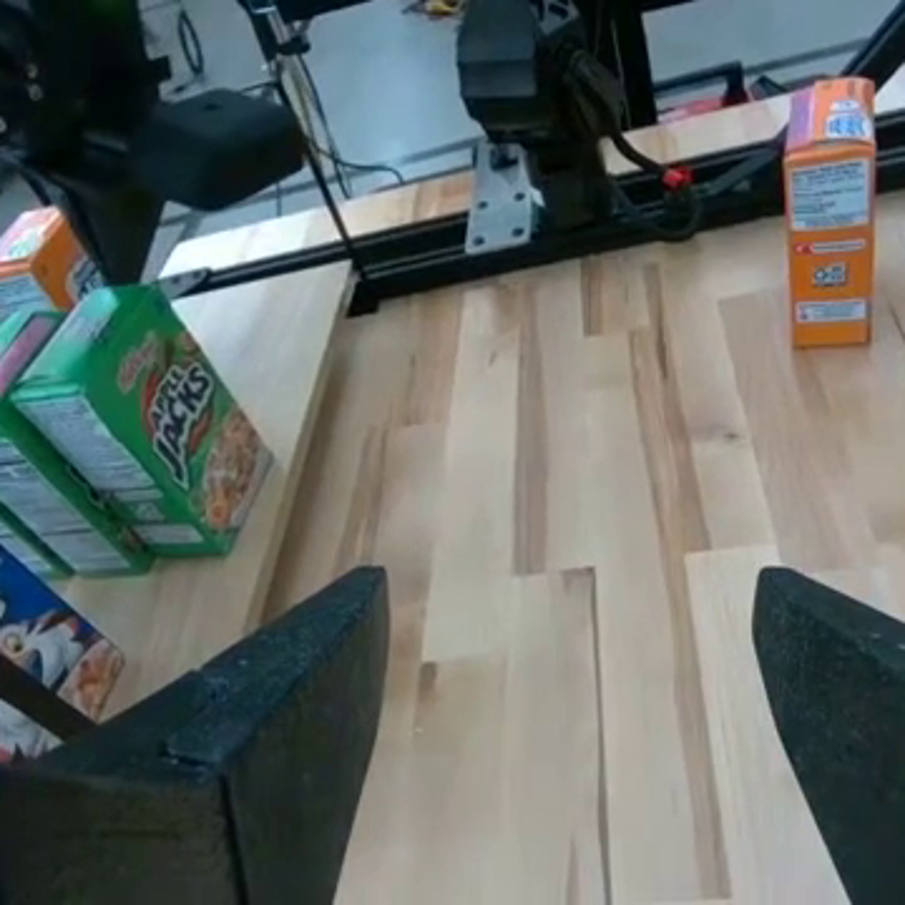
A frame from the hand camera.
Which vertical direction in the frame gets the orange box @ (830, 149) over to the green cereal box @ (121, 393)? Down.
Is the orange box @ (830, 149) wider than a width of 8cm? Return a boolean. False
Is the green cereal box @ (121, 393) too big across to fit between gripper fingers set to 5cm? Return a boolean. True
For a robot that picked up the green cereal box @ (121, 393), which way would it carry it to reach the orange box @ (830, 149), left or right in the frame? Right.
